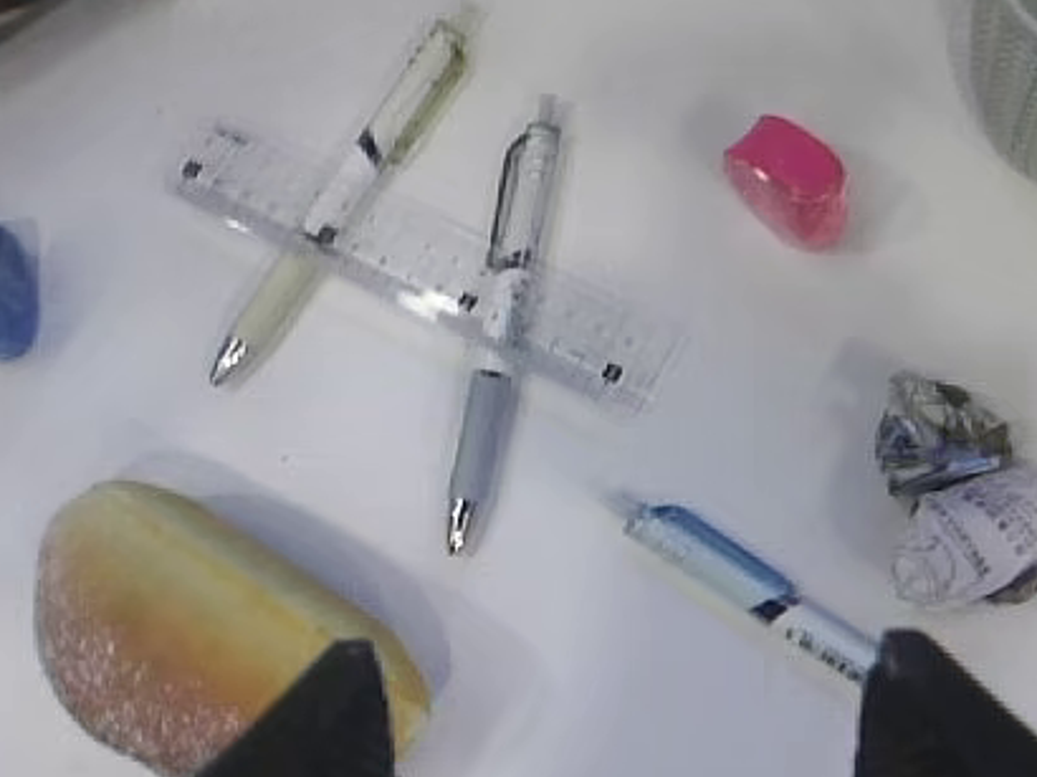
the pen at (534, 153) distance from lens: 38.7 cm.
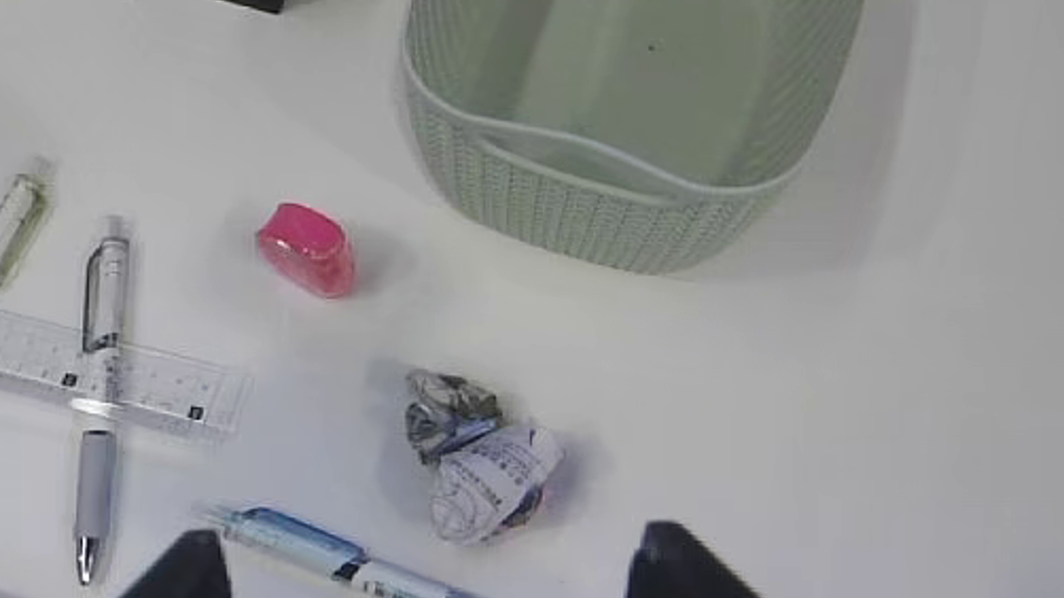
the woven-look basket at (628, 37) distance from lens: 47.3 cm.
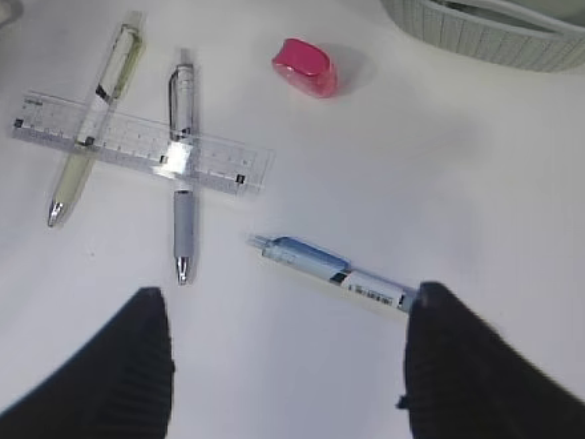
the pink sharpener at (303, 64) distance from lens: 37.6 cm.
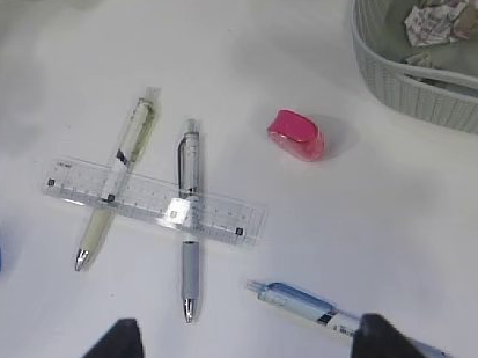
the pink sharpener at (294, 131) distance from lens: 37.8 cm.
